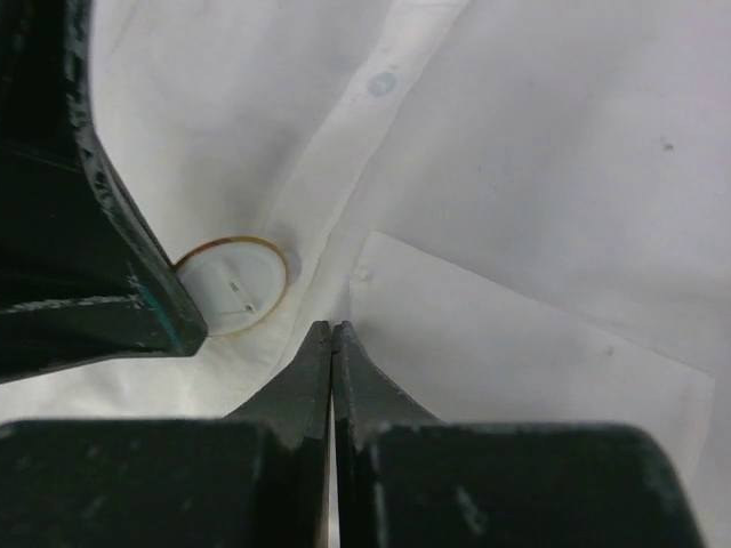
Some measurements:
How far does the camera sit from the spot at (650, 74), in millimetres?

179 millimetres.

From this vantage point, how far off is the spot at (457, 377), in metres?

0.161 metres.

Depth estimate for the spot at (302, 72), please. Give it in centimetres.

21.0 centimetres.

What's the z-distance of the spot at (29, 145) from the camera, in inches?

3.4 inches.

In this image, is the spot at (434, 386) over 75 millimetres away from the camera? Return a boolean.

True

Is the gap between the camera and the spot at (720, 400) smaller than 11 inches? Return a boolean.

True

